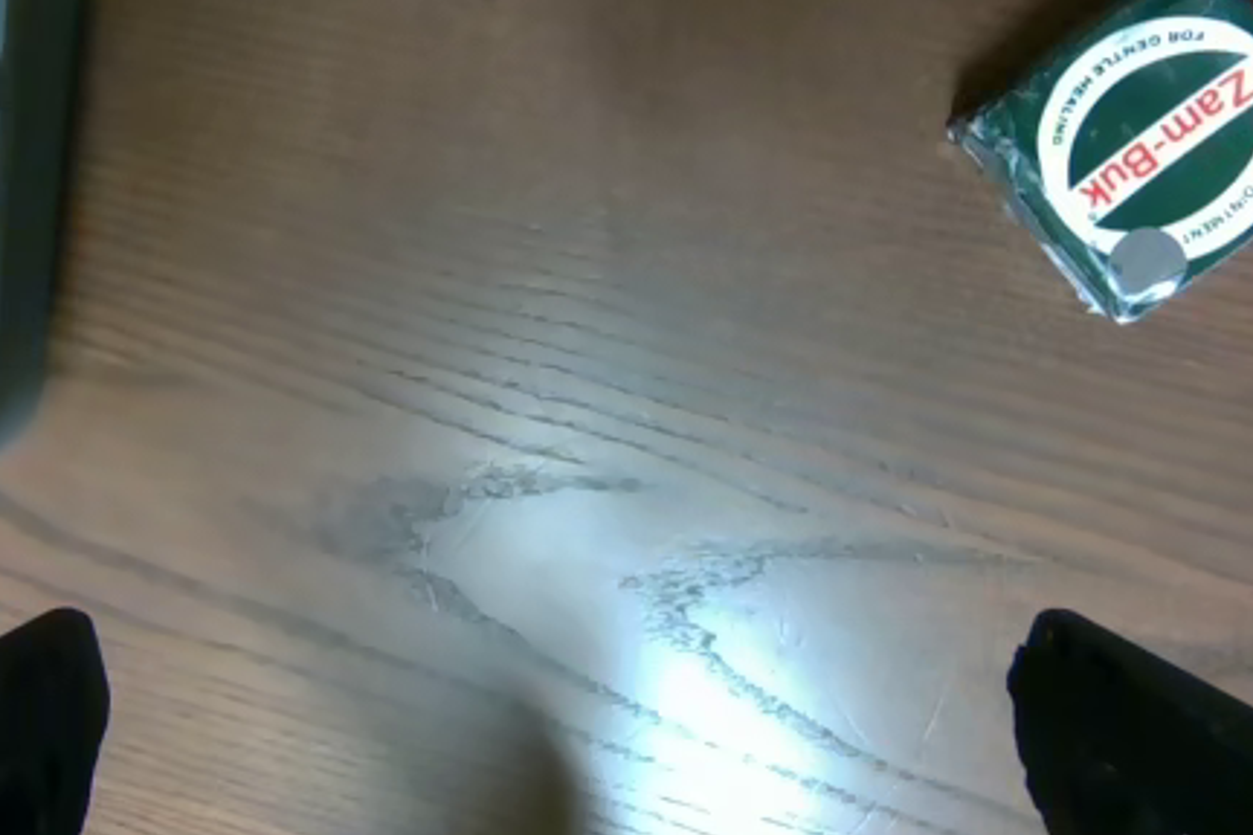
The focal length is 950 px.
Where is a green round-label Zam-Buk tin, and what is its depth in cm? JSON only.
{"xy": [1170, 134], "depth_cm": 21.5}
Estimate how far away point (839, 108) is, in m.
0.251
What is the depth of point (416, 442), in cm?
28.7
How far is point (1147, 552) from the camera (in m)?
0.257
